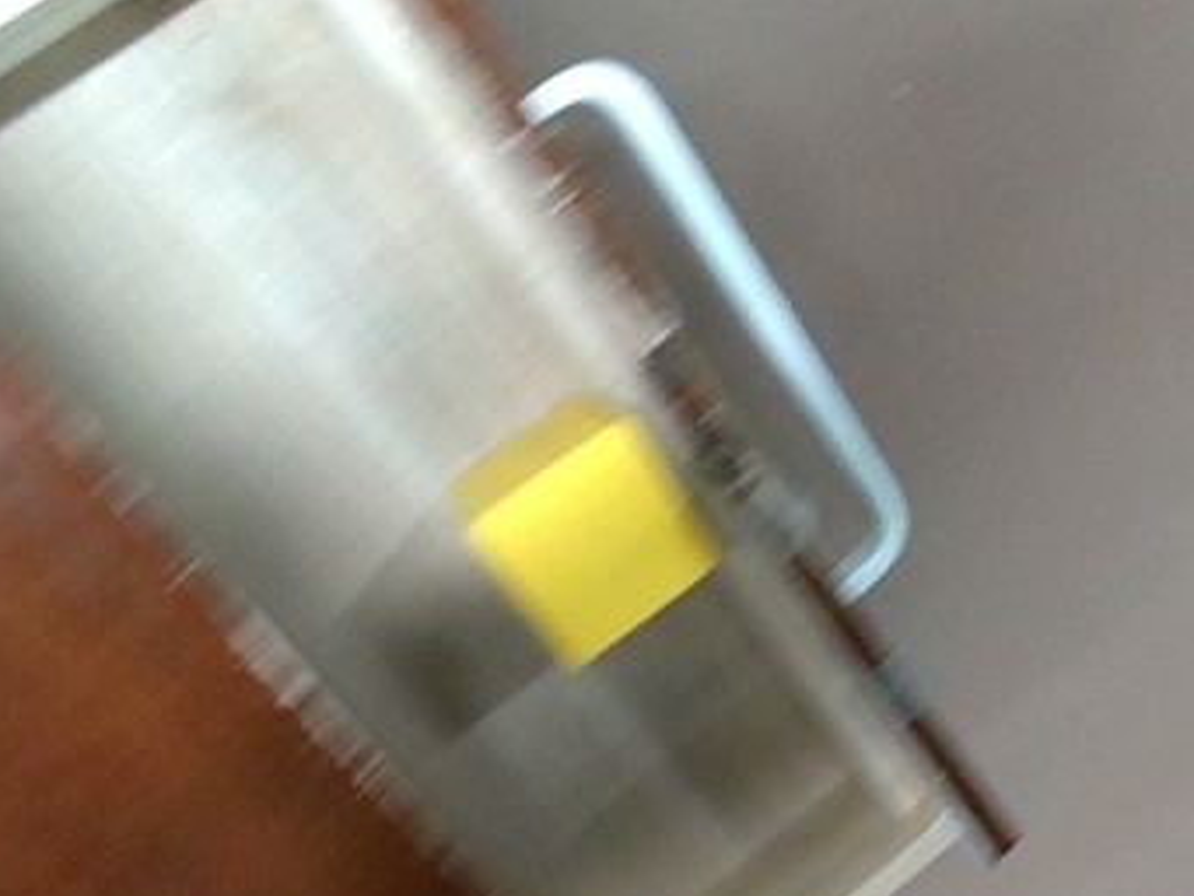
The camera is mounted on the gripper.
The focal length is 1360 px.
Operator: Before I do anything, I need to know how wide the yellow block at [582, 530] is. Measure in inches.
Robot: Close to 2.1 inches.
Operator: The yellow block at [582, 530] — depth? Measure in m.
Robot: Around 0.357 metres.
